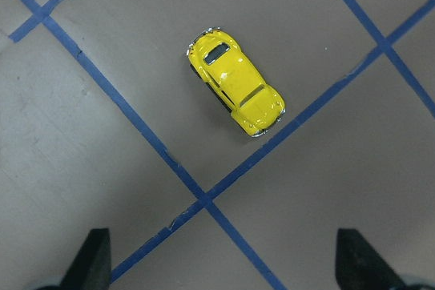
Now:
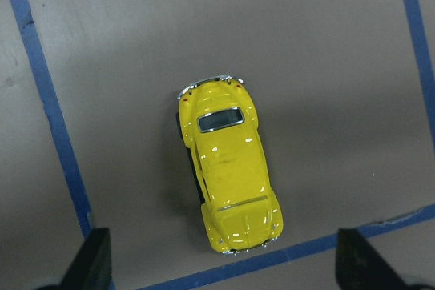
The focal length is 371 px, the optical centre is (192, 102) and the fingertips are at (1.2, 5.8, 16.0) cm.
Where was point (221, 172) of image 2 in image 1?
[230, 80]
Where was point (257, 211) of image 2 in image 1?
[263, 98]
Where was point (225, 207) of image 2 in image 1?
[243, 102]
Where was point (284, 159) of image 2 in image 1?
[267, 63]
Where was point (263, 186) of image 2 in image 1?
[260, 82]
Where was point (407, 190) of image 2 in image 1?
[351, 48]
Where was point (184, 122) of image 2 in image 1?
[197, 67]
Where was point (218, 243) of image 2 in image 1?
[251, 129]
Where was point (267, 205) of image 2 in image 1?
[267, 92]
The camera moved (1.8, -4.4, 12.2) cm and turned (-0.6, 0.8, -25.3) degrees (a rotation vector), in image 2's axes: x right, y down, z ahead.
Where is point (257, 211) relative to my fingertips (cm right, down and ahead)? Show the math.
In image 1: (263, 98)
Lens distortion: small
Without the rotation = (263, 98) rotated by (0.6, -0.8, 25.3) degrees = (254, 124)
Parallax in y = 124 - 211 = -87 px
Pixels from centre = 124 - 102 = 22 px
Depth = (focal length · move down - pixels from centre · move ahead) / parallax = (371 · (-4.4) - 22 · 12.2) / (-87) = (-1632.4 - 268.4) / (-87) = -1900.8 / (-87) = 21.8 cm
Right of the camera = (x - centre x) · depth / focal length = (257 - 192) · 21.8 / 371 = 3.8 cm
Down from the camera = (y - centre y) · depth / focal length = (211 - 102) · 21.8 / 371 = 6.4 cm
From the fingertips = (right, down, depth) - fingertips = (3.8, 6.4, 21.8) - (1.2, 5.8, 16.0) = (2.6, 0.6, 5.8) cm
Would the fingertips close on that exact spot? no
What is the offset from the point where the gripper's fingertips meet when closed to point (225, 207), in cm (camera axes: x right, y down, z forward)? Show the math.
In image 1: (243, 102)
Lens distortion: small
Without the rotation = (243, 102) rotated by (0.6, -0.8, 25.3) degrees = (234, 119)
Parallax in y = 119 - 207 = -88 px
Pixels from centre = 119 - 102 = 17 px
Depth = (focal length · move down - pixels from centre · move ahead) / parallax = (371 · (-4.4) - 17 · 12.2) / (-88) = (-1632.4 - 207.4) / (-88) = -1839.8 / (-88) = 20.9 cm
Right of the camera = (x - centre x) · depth / focal length = (225 - 192) · 20.9 / 371 = 1.9 cm
Down from the camera = (y - centre y) · depth / focal length = (207 - 102) · 20.9 / 371 = 5.9 cm
From the fingertips = (right, down, depth) - fingertips = (1.9, 5.9, 20.9) - (1.2, 5.8, 16.0) = (0.7, 0.1, 4.9) cm
Would the fingertips close on that exact spot? no
